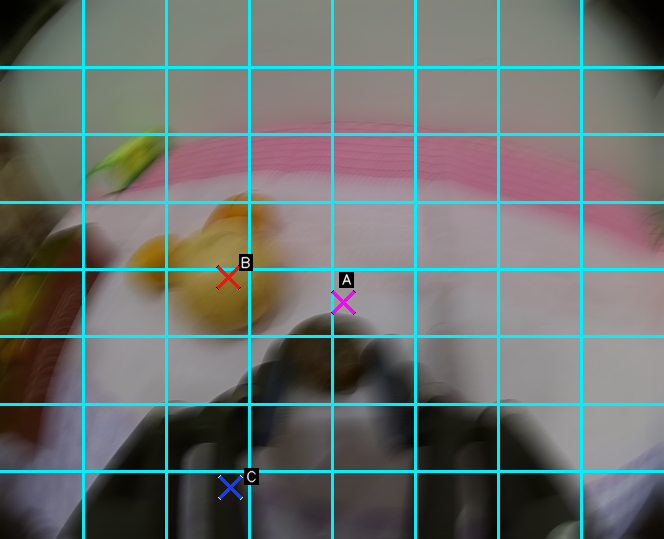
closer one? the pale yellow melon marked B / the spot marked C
the spot marked C
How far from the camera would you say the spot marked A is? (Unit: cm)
approx. 14.4 cm
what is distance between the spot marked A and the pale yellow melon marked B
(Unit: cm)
approx. 6.5 cm
